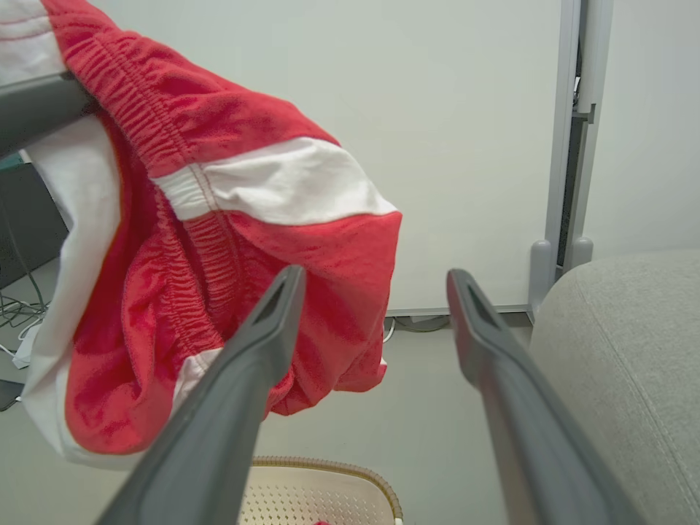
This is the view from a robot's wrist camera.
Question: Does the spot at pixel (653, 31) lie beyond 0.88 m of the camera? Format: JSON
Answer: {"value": false}

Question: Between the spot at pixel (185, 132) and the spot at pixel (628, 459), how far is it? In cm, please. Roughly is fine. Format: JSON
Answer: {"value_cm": 35}

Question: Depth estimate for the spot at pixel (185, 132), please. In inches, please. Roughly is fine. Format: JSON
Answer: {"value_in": 5}

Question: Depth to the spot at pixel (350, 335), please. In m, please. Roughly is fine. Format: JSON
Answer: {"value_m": 0.17}

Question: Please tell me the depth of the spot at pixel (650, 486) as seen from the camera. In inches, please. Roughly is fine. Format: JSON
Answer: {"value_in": 9}

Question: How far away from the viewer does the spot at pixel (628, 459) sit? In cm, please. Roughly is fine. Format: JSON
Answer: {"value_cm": 24}

